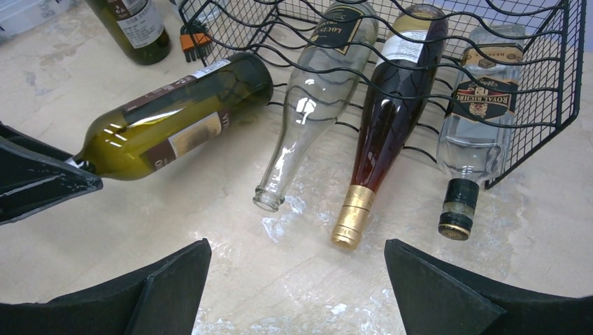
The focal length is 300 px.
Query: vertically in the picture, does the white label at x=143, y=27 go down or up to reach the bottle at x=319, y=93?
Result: down
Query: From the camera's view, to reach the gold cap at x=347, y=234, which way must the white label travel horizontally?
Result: right
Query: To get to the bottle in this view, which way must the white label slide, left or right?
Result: right
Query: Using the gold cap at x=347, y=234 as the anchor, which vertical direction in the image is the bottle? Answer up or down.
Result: up
